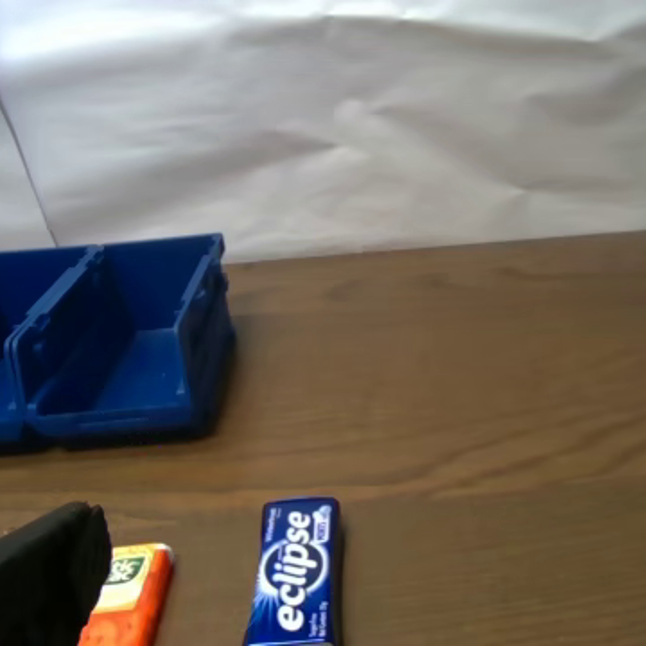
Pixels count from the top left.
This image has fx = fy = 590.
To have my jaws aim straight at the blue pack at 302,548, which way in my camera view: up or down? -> down
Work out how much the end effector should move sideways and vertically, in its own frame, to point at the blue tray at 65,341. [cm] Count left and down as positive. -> (21.7, 11.6)
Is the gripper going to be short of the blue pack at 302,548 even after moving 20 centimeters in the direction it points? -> No
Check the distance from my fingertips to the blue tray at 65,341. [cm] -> 35.7
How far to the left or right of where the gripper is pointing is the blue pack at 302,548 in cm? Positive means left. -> 4.0
